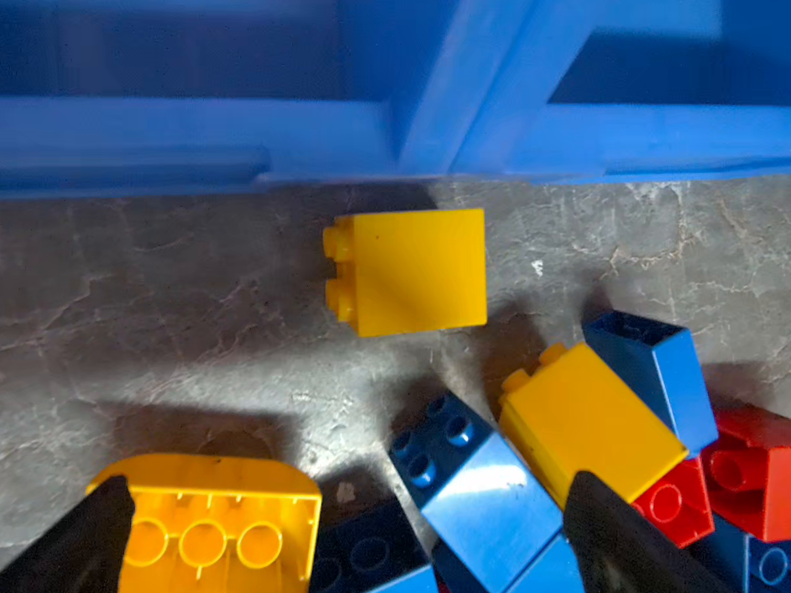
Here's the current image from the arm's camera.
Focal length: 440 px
Prompt: I'm trying to aim at the single yellow brick at (410, 271) — tell me the sideways and up/down shift. In inches, please. Roughly is fine. Use a full sentence.
Response: Lining up the fingers on the single yellow brick at (410, 271) means moving them 1 in to the right and 1 in up.

Prompt: How far is it, along the gripper's heading, from the fingertips to the single yellow brick at (410, 271) (inches)? Roughly is fine. Use a full sentence.
Response: The approach-axis offset between the TCP and the single yellow brick at (410, 271) is 2 in.

Prompt: Please say if the yellow curved brick at (217, 530) is on the left or right of the tool. Use a full sentence.
Response: In the photo, the yellow curved brick at (217, 530) is found to the left of the gripper.

Prompt: What's the depth to the yellow curved brick at (217, 530) (inches)? Roughly is fine. Use a full sentence.
Response: Judging by eye, the yellow curved brick at (217, 530) is 5 in from the camera.

Prompt: In the wrist-mounted camera's frame, is an up or a down shift needed to point at the yellow curved brick at (217, 530)? Use a full sentence.
Response: The gripper, to aim squarely at the yellow curved brick at (217, 530), must move in the image down.

